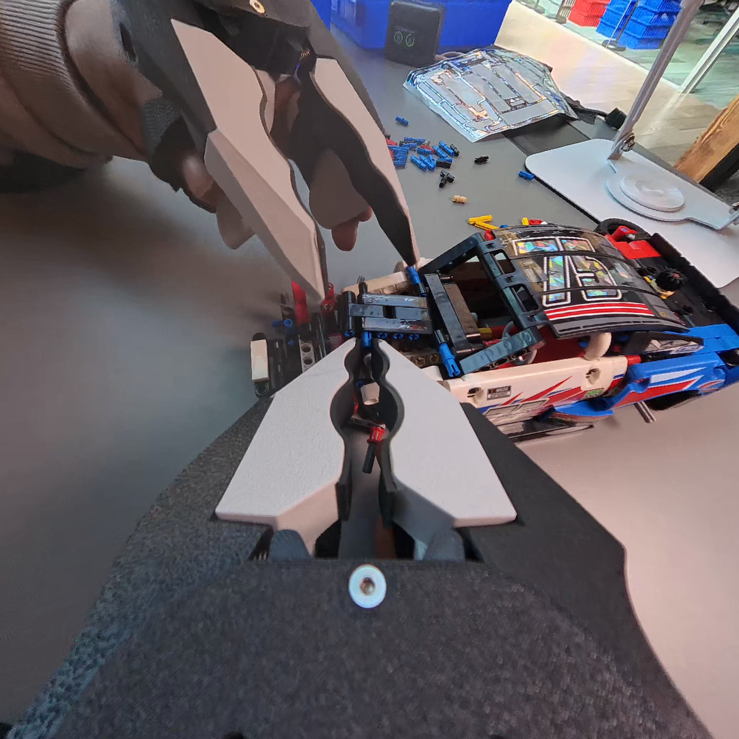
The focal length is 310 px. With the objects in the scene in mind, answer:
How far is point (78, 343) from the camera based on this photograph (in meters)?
0.19

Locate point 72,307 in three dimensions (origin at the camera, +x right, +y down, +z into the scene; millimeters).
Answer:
(-189, -39, 198)

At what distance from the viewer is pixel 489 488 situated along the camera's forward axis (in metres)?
0.07

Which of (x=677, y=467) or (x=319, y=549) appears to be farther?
(x=677, y=467)

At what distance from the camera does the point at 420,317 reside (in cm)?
15.2

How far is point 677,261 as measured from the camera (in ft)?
0.63

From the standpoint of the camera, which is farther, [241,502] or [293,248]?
[293,248]

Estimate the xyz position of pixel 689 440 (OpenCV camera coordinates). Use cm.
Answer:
(19.5, 4.3, 18.9)

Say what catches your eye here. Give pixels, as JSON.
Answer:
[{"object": "blue pin", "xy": [366, 340]}]

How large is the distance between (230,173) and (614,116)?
0.56 meters

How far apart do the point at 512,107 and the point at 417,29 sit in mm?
192

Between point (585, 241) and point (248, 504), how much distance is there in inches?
7.85

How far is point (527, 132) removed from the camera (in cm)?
39.0

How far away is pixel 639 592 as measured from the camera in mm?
146

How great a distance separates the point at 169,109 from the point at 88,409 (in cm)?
15.0

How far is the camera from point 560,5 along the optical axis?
344.3 cm

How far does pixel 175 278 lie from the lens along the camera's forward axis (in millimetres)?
218

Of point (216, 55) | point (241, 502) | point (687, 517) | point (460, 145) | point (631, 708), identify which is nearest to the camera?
point (631, 708)
